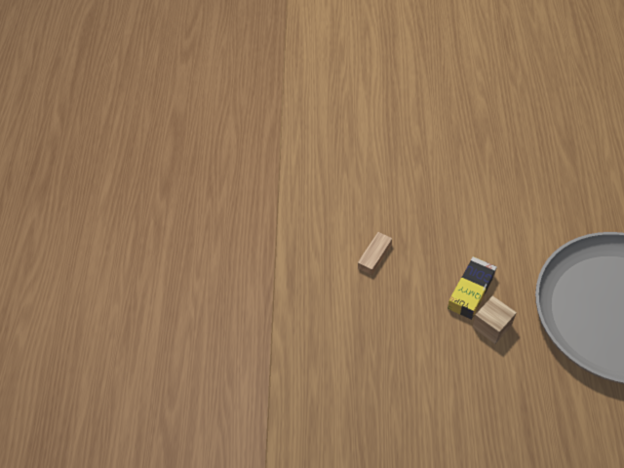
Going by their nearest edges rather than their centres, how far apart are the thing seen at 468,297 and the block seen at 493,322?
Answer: 6 mm.
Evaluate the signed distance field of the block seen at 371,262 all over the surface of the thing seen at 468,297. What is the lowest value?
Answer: 98 mm.
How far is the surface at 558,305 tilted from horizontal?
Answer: 0 deg.
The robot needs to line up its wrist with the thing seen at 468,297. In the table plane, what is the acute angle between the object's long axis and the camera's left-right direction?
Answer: 60 deg.
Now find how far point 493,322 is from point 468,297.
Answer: 44 mm.
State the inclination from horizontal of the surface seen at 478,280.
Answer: 0 deg.
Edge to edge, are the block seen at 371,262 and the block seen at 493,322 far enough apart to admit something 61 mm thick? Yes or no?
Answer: Yes.
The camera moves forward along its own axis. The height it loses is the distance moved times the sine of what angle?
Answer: 57 deg.
